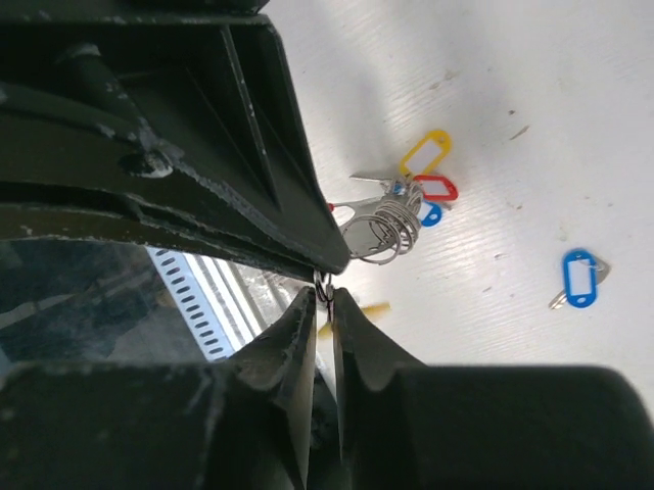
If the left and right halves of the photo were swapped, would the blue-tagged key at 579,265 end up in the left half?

yes

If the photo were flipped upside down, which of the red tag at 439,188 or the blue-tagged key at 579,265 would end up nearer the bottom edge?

the red tag

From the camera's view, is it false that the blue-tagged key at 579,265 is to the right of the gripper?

no

